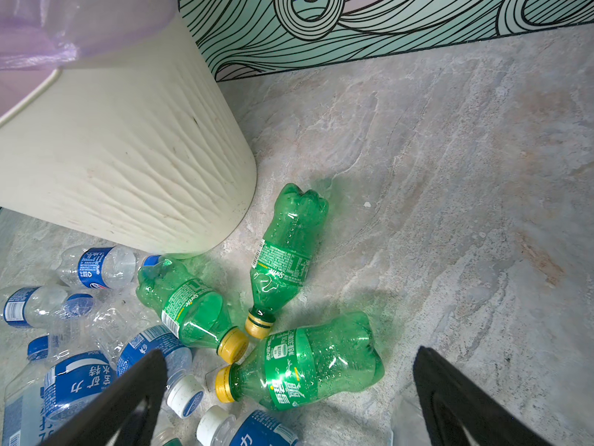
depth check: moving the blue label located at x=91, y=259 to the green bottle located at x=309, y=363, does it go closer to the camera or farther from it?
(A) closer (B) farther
(A) closer

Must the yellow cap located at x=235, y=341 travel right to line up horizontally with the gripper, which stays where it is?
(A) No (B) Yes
(B) Yes

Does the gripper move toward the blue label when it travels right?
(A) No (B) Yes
(A) No

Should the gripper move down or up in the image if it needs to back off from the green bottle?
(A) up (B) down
(A) up

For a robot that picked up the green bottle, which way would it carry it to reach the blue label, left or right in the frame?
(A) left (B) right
(A) left

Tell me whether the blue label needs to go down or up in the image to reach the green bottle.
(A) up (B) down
(B) down

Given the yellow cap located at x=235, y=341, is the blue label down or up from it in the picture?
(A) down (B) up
(B) up

